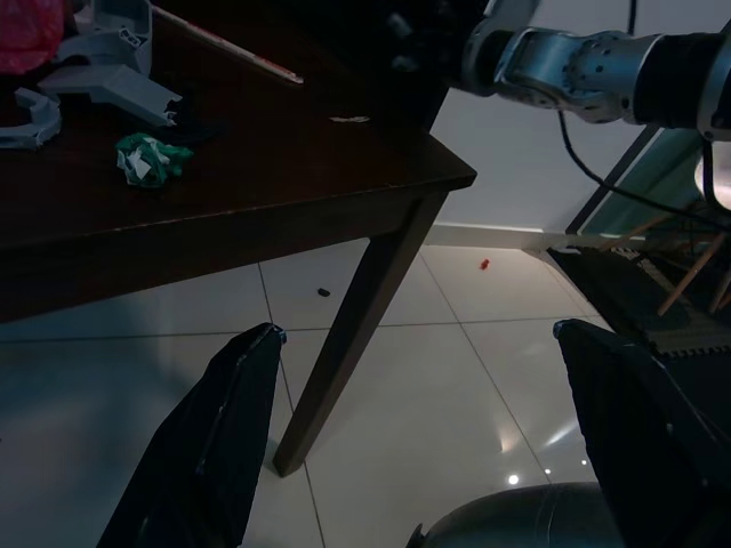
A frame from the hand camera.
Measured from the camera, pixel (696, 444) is 6.7 centimeters away.
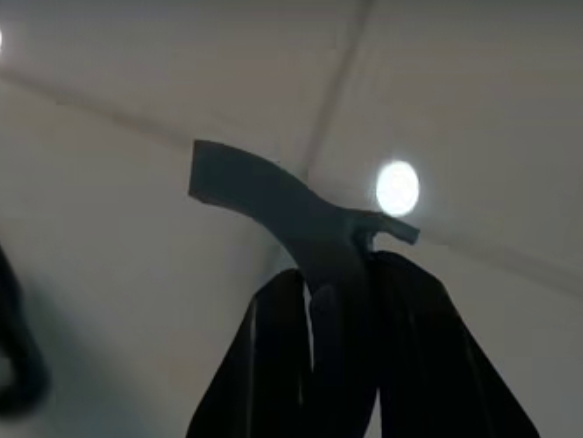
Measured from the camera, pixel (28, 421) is 66.7 centimeters away.
